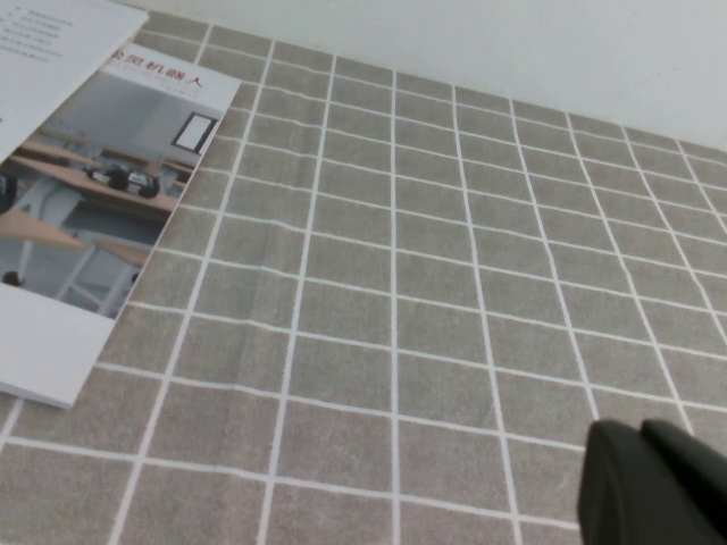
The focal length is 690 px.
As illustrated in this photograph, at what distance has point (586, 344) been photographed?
0.374m

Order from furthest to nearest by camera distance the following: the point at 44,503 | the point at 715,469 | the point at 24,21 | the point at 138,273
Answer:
1. the point at 24,21
2. the point at 138,273
3. the point at 44,503
4. the point at 715,469

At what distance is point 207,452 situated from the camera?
10.50 inches

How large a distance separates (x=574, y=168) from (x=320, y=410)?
0.318m

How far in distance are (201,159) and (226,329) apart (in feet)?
0.446

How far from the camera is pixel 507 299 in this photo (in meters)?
0.385

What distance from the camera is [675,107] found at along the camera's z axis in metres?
0.581

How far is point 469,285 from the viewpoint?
38.5 centimetres

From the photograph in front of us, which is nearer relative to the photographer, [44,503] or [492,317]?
[44,503]

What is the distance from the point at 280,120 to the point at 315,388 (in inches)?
8.86

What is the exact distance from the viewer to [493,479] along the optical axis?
0.293 meters

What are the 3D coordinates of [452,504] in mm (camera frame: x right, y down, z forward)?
(37, 88, 279)

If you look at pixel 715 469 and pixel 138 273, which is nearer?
pixel 715 469

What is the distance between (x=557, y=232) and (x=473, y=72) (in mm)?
185

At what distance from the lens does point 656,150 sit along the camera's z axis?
57.7 centimetres

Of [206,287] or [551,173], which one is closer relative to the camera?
[206,287]

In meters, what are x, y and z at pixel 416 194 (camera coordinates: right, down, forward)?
(0.035, -0.059, 0.439)

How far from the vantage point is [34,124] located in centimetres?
37.3

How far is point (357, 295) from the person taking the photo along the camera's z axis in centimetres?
35.5

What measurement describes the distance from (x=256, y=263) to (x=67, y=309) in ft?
0.308

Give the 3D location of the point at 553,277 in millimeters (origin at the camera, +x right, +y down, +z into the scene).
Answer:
(115, -6, 411)

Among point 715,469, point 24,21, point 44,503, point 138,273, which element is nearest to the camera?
point 715,469

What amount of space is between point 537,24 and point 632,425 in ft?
1.102
